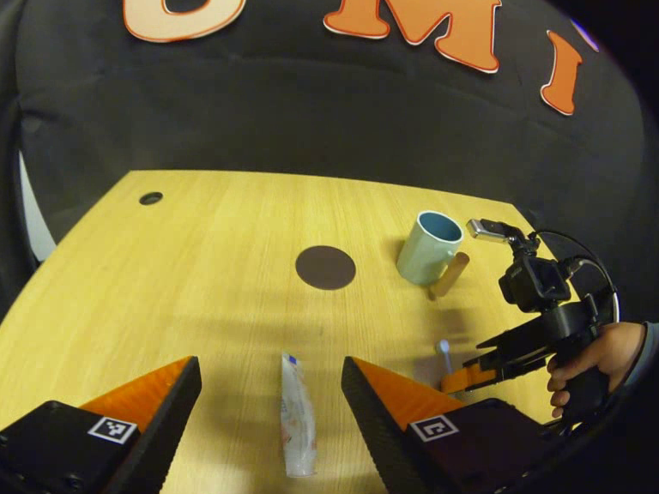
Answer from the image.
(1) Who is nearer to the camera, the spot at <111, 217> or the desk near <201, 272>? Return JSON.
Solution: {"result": "desk near <201, 272>"}
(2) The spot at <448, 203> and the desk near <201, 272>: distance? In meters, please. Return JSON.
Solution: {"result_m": 0.612}
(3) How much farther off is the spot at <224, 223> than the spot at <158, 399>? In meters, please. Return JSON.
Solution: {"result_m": 0.399}
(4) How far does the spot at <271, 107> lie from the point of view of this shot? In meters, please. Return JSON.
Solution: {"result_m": 0.512}
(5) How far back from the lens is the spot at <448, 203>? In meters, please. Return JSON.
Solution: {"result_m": 0.672}
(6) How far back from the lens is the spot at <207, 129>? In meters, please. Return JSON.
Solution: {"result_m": 0.530}
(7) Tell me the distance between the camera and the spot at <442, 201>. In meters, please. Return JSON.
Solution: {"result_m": 0.678}
